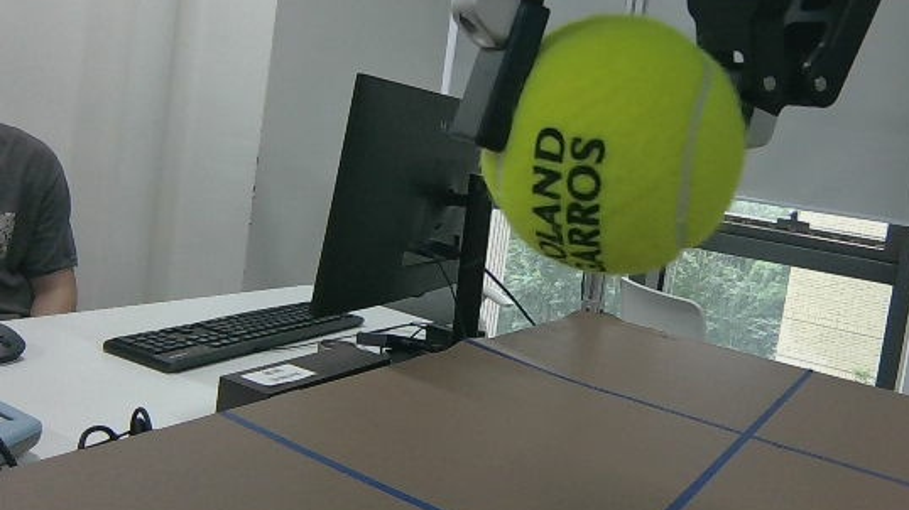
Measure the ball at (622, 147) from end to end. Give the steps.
True size ~ 7.2 cm
Edges: (559, 261), (685, 37)
Size in pixels = sqrt((685 - 559)**2 + (261 - 37)**2) = 257 px
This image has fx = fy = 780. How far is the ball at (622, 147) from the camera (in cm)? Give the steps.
Depth = focal length * true size / size in pixels = 780 * 7.2 / 257 = 21.9 cm
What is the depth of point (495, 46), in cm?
21.2
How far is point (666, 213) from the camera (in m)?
0.213
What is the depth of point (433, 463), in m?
0.693
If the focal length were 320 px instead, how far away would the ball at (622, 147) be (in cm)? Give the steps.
Depth = focal length * true size / size in pixels = 320 * 7.2 / 257 = 9.0 cm
